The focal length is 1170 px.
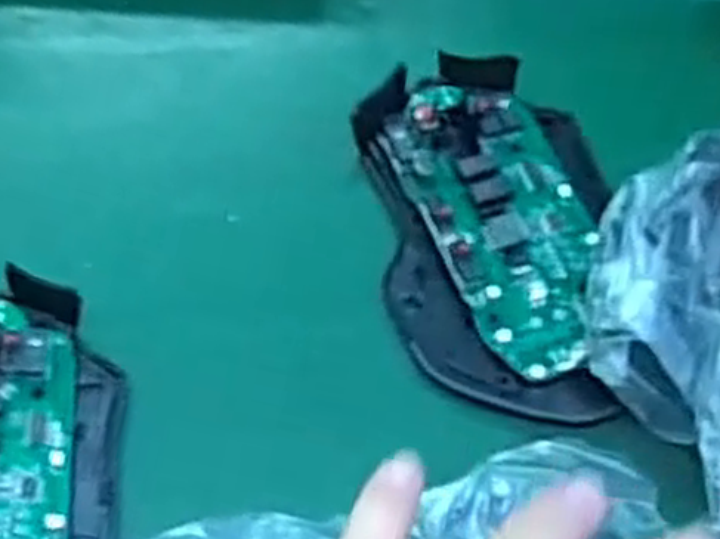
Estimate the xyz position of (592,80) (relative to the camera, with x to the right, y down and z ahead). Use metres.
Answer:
(0.103, -0.085, 0.552)

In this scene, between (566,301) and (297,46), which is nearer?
(566,301)

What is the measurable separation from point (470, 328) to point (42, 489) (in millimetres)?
127

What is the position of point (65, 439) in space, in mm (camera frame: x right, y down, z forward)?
(-79, 46, 305)

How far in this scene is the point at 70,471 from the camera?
303 mm

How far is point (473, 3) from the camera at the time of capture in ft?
1.720

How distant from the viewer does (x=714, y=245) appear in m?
0.348

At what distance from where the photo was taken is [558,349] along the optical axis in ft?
1.093

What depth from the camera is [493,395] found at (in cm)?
33.3

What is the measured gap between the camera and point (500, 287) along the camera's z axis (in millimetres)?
339

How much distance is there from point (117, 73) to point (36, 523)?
159mm

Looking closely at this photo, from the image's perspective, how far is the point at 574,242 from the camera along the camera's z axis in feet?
1.140

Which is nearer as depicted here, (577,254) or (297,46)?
(577,254)

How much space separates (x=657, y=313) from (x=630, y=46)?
10.55 inches

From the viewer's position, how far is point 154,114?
1.269ft

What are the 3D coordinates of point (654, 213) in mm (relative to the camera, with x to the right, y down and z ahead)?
(78, -15, 329)

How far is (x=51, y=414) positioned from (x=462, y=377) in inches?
4.55

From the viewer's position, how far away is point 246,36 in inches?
15.10

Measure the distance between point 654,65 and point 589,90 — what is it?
3.0 cm
